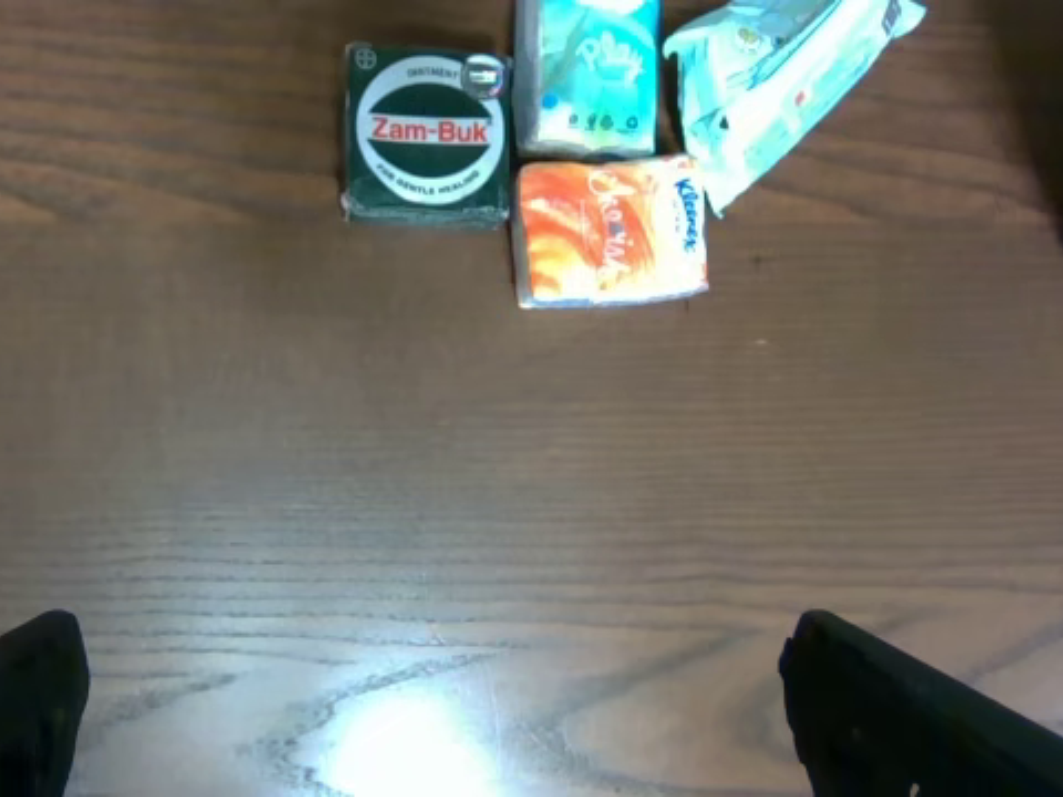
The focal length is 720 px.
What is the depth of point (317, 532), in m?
0.293
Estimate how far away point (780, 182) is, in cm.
31.3
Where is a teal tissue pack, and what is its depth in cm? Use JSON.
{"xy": [585, 47], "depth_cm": 26.7}
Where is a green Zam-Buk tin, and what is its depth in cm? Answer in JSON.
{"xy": [428, 96], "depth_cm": 26.9}
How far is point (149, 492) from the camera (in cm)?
28.4
